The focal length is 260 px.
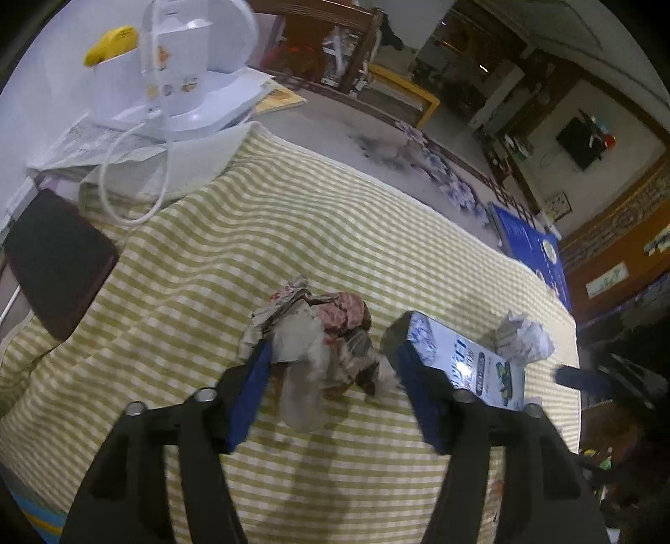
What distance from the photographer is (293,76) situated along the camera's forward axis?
360mm

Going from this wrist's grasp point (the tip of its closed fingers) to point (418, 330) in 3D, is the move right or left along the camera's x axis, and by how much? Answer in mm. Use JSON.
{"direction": "right", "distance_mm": 55}

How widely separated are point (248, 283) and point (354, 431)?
0.394 ft

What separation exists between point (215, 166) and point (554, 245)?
65.7 cm

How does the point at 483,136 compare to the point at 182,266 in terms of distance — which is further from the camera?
the point at 483,136

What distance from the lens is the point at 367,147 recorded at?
309 millimetres

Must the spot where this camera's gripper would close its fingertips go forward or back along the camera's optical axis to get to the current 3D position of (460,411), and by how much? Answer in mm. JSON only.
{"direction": "back", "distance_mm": 65}

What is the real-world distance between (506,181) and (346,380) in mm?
3328

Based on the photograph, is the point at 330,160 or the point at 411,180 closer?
the point at 330,160

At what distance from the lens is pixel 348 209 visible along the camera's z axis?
230 mm

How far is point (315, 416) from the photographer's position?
10.8 centimetres

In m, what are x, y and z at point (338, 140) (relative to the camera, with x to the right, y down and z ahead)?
(0.004, -0.178, 0.291)

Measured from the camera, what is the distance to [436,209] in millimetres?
302

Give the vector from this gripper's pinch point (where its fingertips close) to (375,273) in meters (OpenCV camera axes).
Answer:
(0.033, -0.042, 0.082)

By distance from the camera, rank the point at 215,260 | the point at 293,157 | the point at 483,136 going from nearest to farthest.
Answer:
1. the point at 215,260
2. the point at 293,157
3. the point at 483,136

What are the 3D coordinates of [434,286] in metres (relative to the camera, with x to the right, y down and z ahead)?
(0.094, 0.004, 0.233)

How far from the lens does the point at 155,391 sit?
0.371 ft

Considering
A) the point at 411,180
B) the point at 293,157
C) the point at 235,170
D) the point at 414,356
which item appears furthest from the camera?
the point at 411,180

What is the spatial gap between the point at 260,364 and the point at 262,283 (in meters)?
0.080

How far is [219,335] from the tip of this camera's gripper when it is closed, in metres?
0.072

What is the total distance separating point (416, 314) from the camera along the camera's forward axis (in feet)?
0.547

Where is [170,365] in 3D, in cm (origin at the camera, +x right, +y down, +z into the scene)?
(-9.7, 4.9, 12.3)

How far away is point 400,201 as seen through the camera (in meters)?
0.272

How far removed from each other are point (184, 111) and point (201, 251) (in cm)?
12.8

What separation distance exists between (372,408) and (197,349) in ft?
0.395

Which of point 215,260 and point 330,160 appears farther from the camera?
point 330,160

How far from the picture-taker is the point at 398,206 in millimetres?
266
